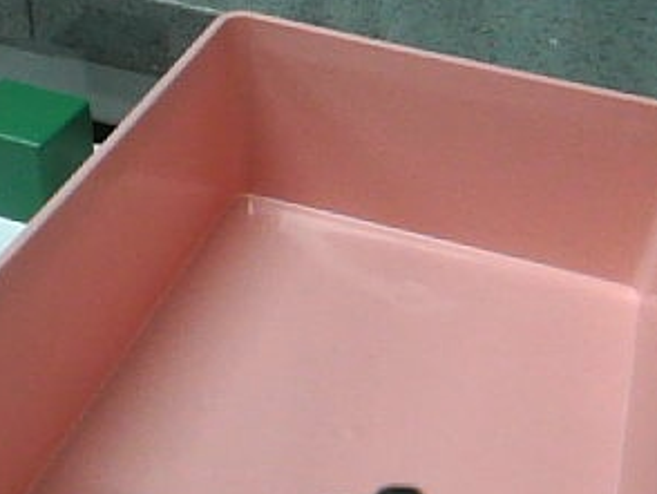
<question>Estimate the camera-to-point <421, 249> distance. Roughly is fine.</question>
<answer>56 centimetres, roughly.</answer>
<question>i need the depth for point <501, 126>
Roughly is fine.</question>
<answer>Approximately 52 centimetres.</answer>
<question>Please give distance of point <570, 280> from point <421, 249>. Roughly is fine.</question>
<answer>Close to 8 centimetres.</answer>
